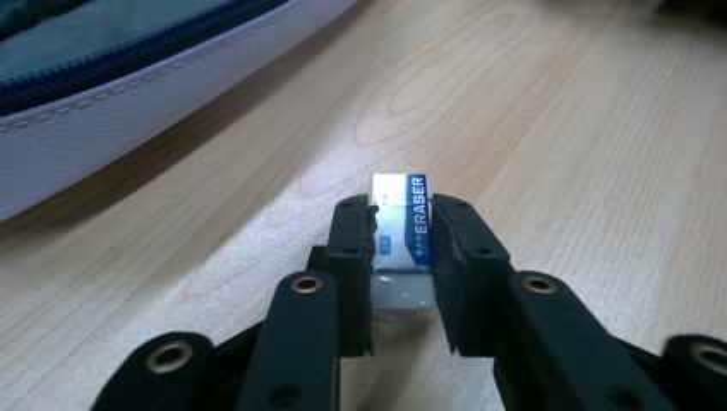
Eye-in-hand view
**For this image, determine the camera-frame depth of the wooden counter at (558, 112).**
15.8 centimetres

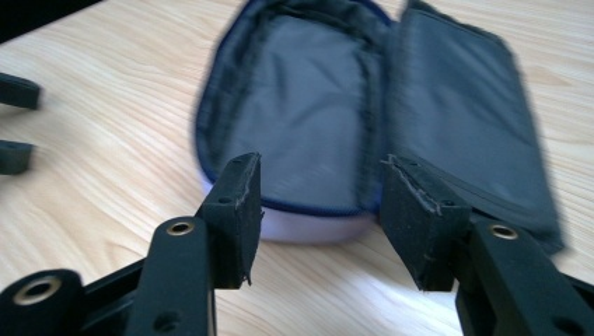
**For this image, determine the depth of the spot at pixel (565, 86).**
23.3 centimetres

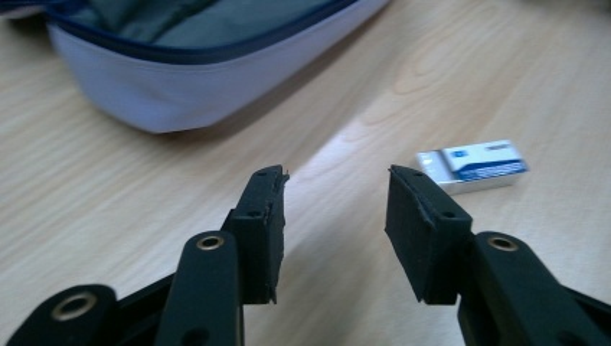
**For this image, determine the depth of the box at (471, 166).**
13.3 centimetres

